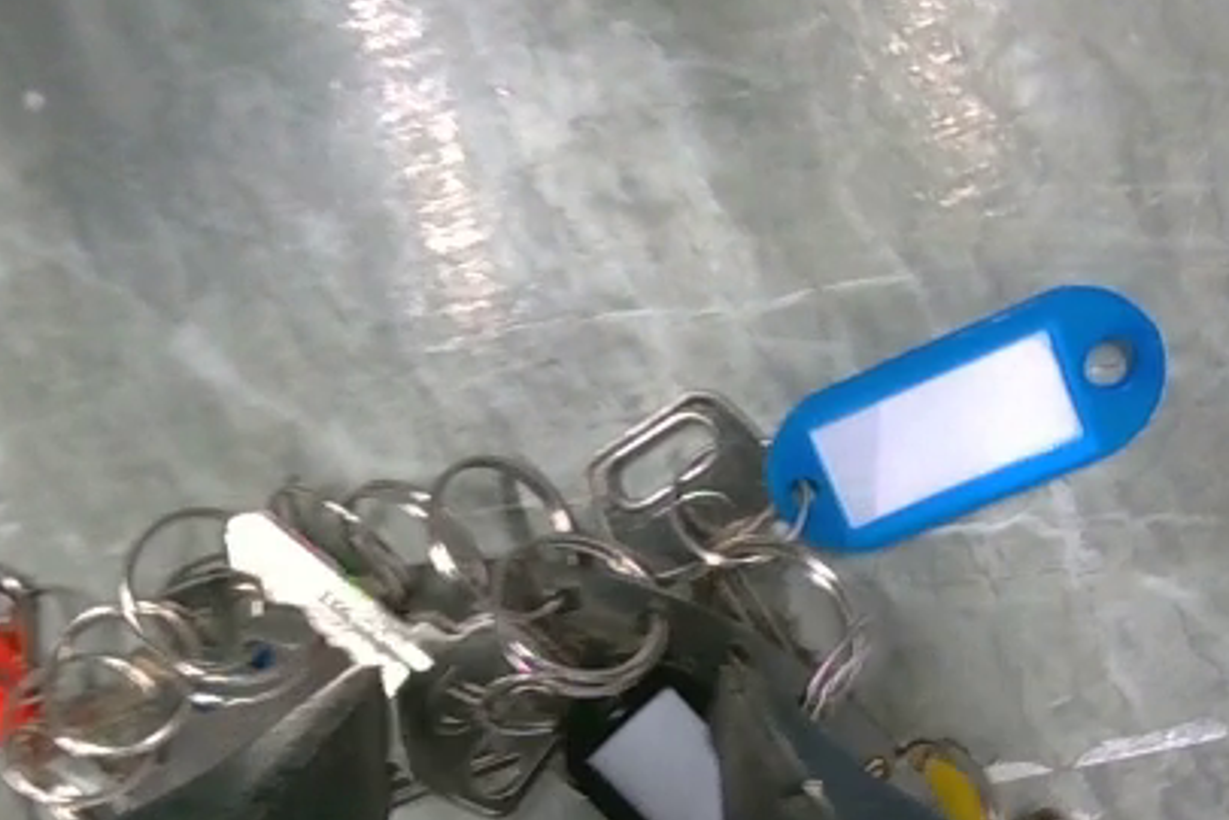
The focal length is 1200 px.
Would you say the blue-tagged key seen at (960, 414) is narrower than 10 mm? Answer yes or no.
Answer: no
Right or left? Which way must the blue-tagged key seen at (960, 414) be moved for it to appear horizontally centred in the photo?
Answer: left
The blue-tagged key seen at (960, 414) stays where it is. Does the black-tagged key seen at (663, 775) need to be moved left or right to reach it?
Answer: right
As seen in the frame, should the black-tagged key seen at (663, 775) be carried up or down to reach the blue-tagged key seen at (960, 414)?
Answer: up
